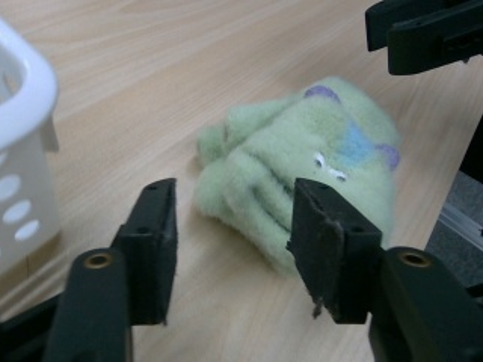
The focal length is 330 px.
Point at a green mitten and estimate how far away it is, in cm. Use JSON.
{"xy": [319, 136], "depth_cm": 13.9}
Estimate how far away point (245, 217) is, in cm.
14.1
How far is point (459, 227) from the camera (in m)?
1.130
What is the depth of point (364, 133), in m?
0.150
